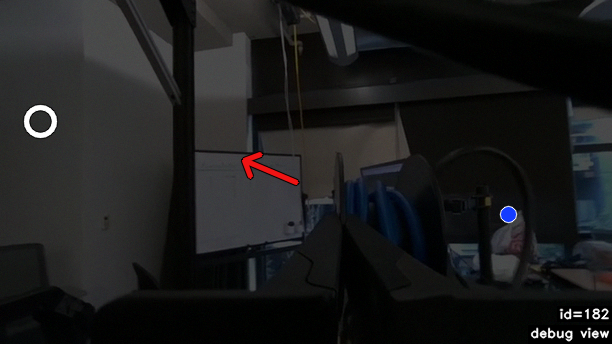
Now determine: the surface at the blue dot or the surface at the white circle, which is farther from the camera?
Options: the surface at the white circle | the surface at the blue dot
the surface at the blue dot
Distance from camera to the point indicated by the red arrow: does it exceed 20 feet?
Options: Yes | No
No
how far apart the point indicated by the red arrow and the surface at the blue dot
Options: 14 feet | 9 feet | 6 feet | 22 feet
9 feet
